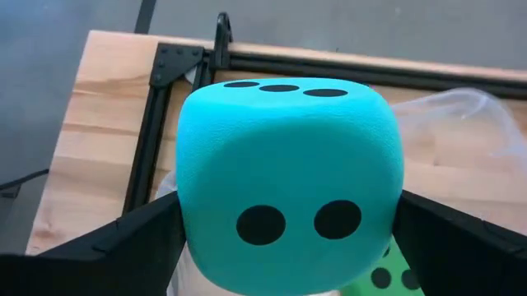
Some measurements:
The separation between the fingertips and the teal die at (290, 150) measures 3.5 cm.
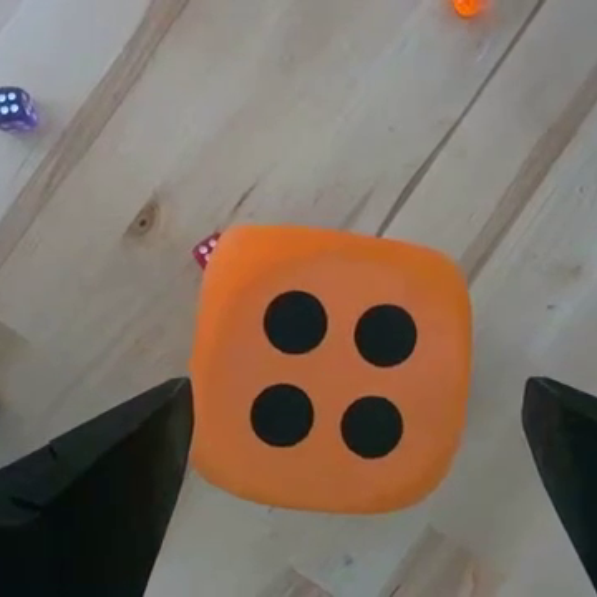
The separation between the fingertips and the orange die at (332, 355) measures 3.7 cm.
